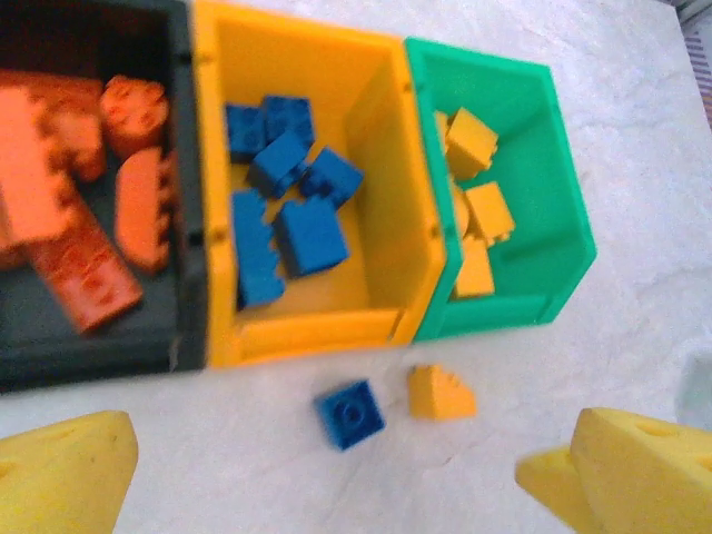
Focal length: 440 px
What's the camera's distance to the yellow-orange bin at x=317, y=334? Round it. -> approx. 0.24 metres
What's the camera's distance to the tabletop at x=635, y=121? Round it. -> approx. 0.47 metres
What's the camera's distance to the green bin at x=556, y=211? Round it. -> approx. 0.30 metres
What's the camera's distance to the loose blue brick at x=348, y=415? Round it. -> approx. 0.26 metres
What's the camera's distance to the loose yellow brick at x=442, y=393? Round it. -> approx. 0.27 metres
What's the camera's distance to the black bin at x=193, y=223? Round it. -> approx. 0.19 metres
